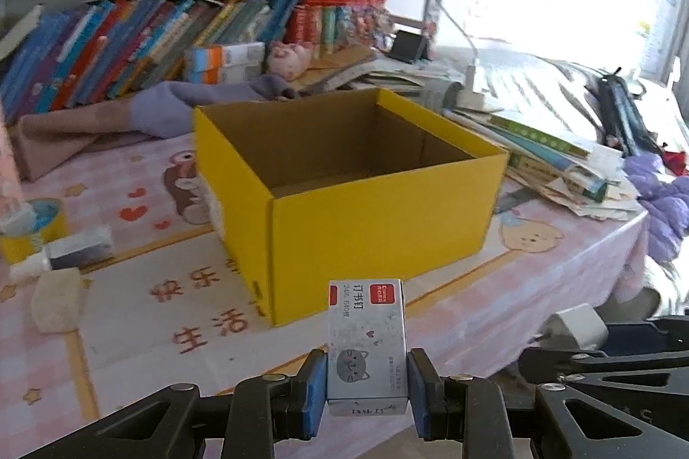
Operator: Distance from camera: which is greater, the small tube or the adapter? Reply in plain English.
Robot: It would be the small tube.
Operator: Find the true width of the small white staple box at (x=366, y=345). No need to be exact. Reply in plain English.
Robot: My estimate is 28 mm.
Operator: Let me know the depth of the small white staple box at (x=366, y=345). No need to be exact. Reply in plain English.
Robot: It's roughly 148 mm from the lens.
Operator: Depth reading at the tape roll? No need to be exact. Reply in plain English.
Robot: About 329 mm from the camera.
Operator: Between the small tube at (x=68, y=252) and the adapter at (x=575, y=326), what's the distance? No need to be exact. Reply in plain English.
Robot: About 417 mm, straight-line.
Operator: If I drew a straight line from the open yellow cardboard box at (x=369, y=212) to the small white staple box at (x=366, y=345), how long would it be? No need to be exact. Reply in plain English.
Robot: roughly 181 mm
